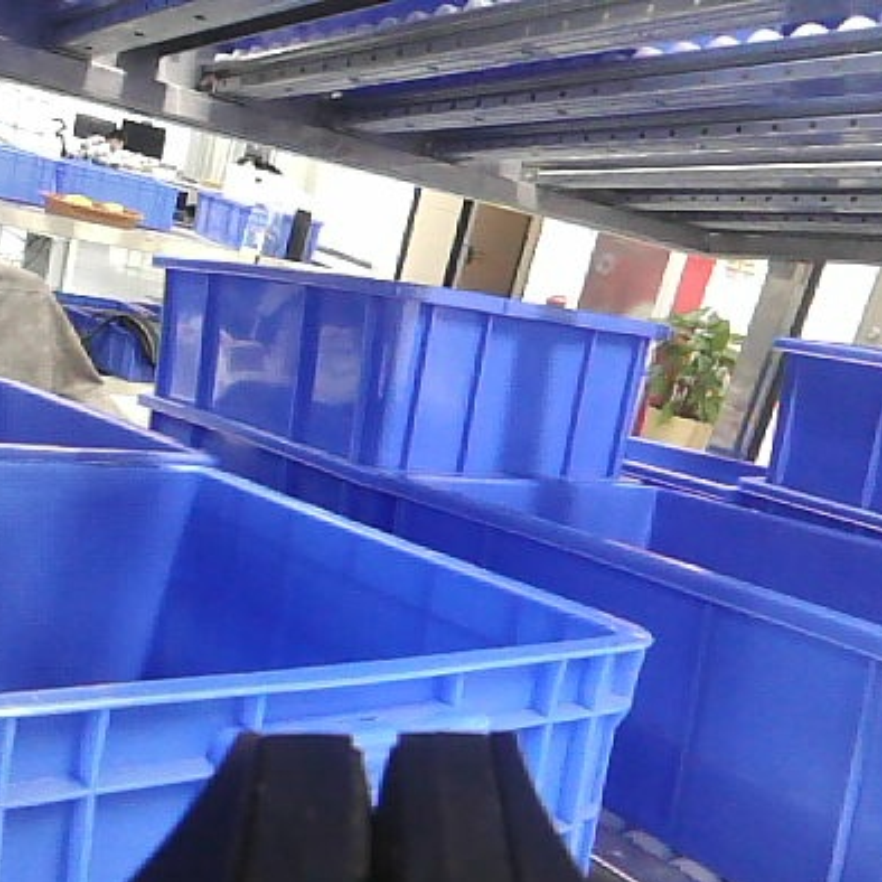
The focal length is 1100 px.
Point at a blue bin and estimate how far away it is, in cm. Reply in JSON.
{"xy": [370, 370], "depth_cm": 92.6}
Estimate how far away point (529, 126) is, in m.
1.18
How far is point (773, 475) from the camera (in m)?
1.16
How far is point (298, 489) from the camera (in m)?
0.98
